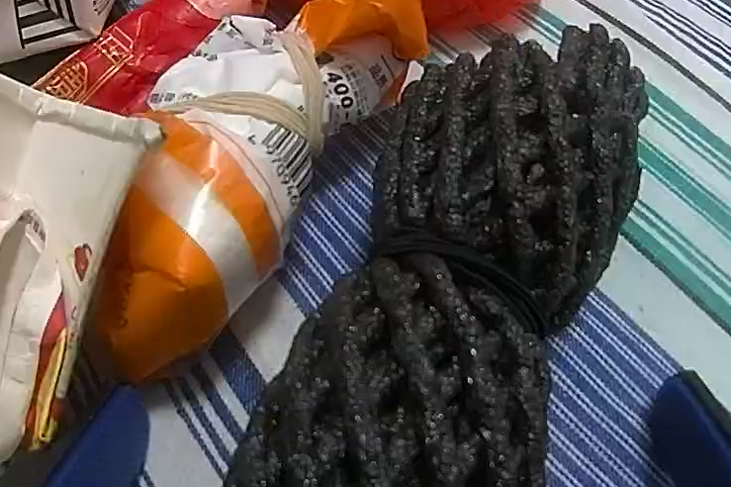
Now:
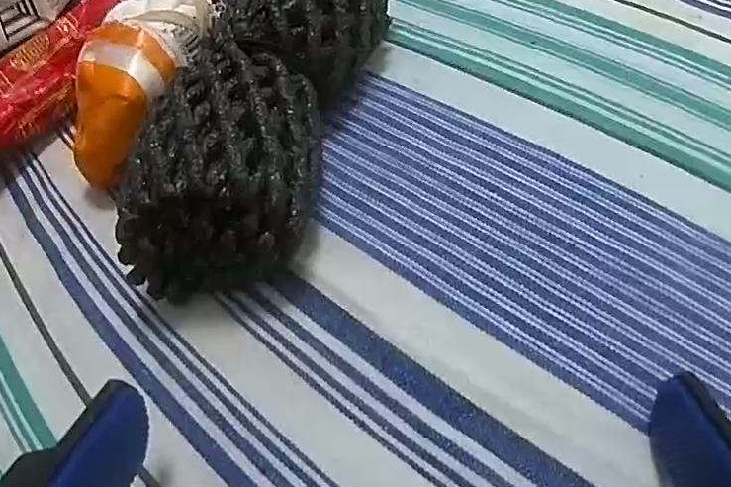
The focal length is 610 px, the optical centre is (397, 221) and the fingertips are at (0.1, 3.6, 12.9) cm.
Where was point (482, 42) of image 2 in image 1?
[720, 254]
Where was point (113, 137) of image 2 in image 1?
[152, 341]
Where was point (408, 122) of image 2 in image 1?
[628, 383]
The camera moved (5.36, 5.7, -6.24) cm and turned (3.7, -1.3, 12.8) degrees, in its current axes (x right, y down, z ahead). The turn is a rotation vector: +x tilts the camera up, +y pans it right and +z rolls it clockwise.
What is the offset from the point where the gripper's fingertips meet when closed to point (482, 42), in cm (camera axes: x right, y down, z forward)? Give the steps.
Match in image 1: (720, 254)
Lens distortion: too large to triangulate
Depth by eye ≈ 19.1 cm
Right of the camera ≈ 2.8 cm
Down from the camera ≈ -5.8 cm
From the fingertips = (right, down, depth) − fingertips = (2.8, -5.8, 19.1) − (0.1, 3.6, 12.9) = (2.7, -9.4, 6.2) cm
If I closed now, would that point be between the fingertips? no
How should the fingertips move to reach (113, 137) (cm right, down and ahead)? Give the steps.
Match in image 1: (152, 341)
Lens distortion: noticeable, but triangulation still works here
With the camera's turn undone = (152, 341) rotated by (-3.7, 1.3, -12.8) degrees = (201, 432)
Parallax in y = 432 − 137 = 295 px
Pixels from centre = 432 − 221 = 211 px
Depth = (focal length × move down − pixels from centre × move ahead) / parallax = (610 × 5.7 − 211 × (-6.24)) / 295 = (3477 − (-1316.64)) / 295 = 4793.64 / 295 = 16.2 cm
Right of the camera ≈ -8.2 cm
Down from the camera ≈ -2.4 cm
From the fingertips = (right, down, depth) − fingertips = (-8.2, -2.4, 16.2) − (0.1, 3.6, 12.9) = (-8.3, -6.0, 3.3) cm
If I closed now, would that point be between the fingertips? no
